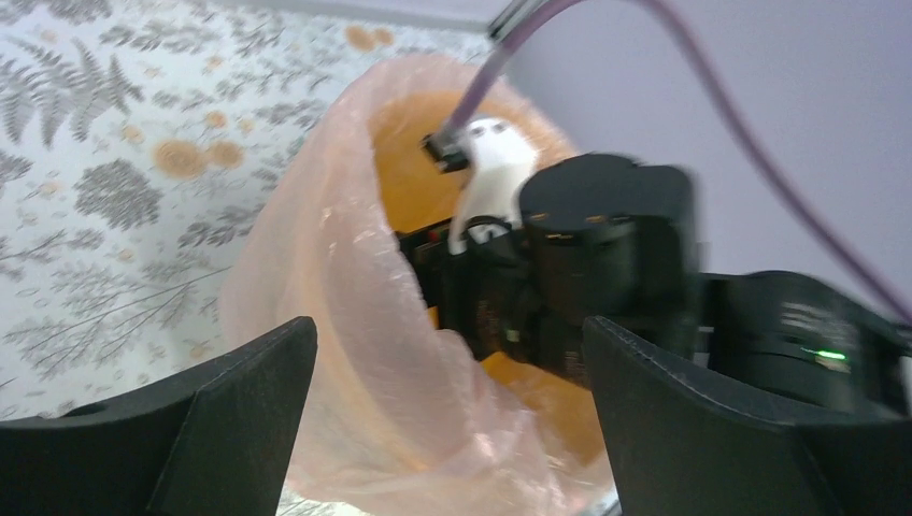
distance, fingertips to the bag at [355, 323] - 6 cm
